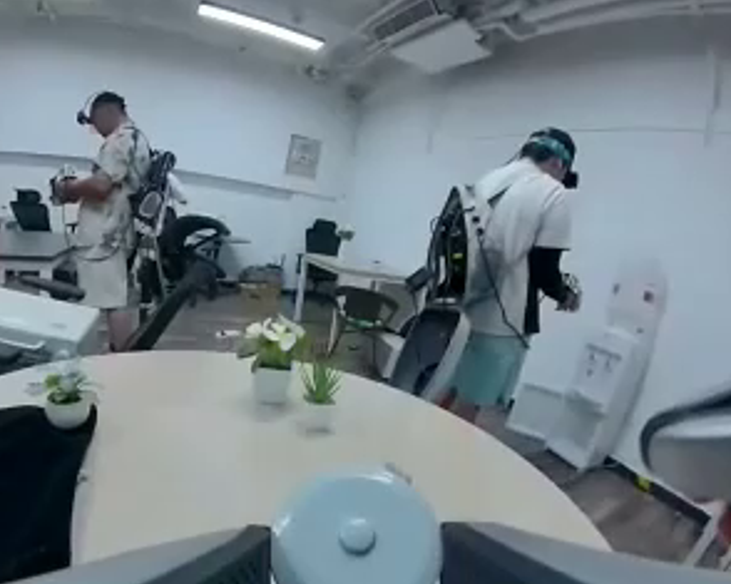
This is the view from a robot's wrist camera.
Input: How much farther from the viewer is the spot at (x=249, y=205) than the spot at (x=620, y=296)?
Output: approx. 2.96 metres
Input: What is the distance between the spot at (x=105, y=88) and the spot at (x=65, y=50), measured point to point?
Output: approx. 0.67 metres
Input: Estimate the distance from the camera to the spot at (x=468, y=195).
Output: approx. 1.40 metres
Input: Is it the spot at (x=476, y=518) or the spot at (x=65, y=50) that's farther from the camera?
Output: the spot at (x=65, y=50)
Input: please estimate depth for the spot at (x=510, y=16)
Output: approx. 2.46 metres
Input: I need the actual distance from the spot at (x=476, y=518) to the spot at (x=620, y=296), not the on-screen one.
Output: approx. 2.15 metres
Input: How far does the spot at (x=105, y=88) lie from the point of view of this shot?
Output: approx. 3.67 metres
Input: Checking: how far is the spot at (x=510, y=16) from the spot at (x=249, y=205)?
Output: approx. 3.77 metres
